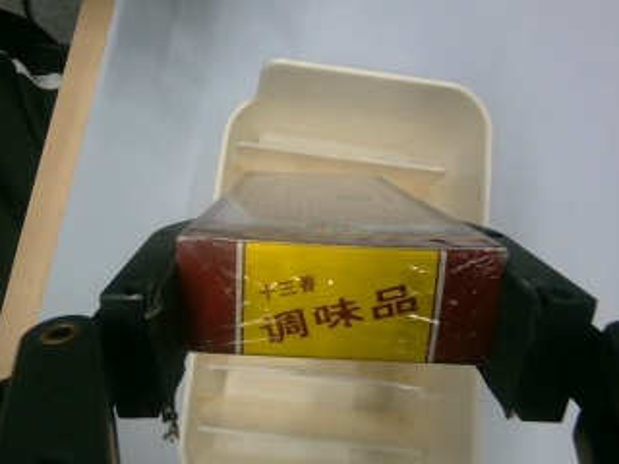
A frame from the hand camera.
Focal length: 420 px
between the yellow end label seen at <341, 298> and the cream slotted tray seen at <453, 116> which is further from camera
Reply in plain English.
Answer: the cream slotted tray
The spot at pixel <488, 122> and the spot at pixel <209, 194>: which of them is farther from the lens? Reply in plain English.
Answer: The spot at pixel <209, 194> is deeper.
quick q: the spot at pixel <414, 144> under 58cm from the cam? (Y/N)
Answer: Y
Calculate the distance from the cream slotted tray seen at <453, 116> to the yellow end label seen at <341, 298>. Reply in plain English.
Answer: About 20.0cm, straight-line.
